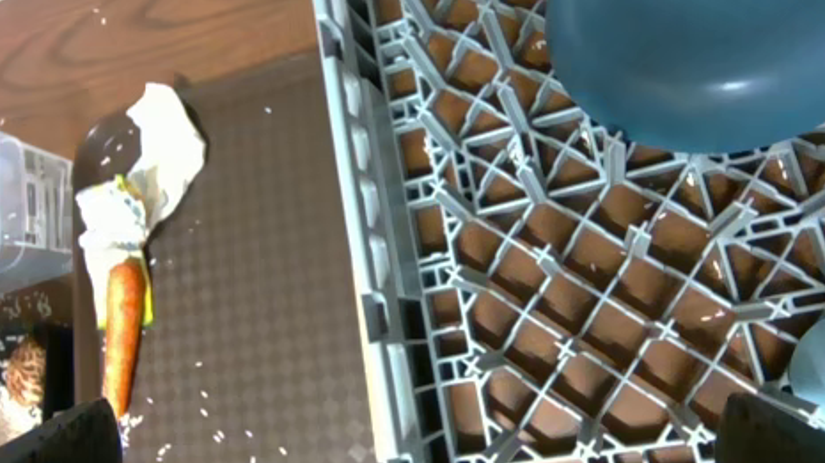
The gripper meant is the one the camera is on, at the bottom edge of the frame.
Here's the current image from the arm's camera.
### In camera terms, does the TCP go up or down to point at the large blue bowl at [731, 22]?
Up from the camera's view.

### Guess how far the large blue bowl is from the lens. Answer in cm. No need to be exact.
Roughly 29 cm from the viewpoint.

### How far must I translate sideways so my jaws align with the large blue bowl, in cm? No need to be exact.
My estimate is 16 cm to the right.

